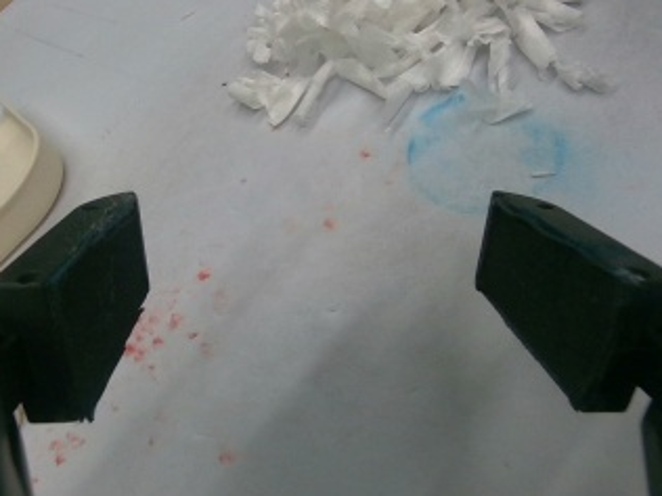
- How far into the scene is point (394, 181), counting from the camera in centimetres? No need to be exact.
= 15
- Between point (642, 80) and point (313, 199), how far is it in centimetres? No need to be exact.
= 10
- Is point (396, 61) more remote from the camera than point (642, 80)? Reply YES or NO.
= YES
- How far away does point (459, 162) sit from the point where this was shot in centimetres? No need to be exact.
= 15
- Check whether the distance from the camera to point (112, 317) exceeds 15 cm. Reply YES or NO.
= NO
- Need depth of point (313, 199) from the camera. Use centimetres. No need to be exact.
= 15
